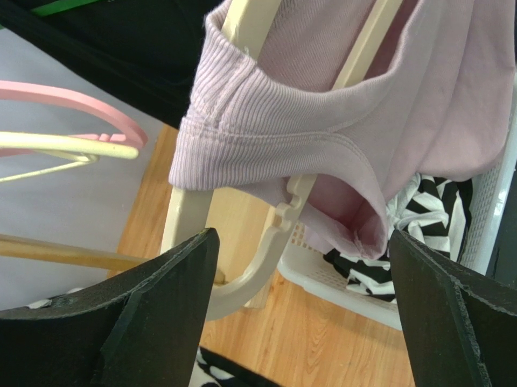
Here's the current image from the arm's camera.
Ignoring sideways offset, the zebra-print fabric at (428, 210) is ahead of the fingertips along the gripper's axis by 20.0 cm.
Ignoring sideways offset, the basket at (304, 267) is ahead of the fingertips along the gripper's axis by 16.6 cm.
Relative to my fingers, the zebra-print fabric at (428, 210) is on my right.
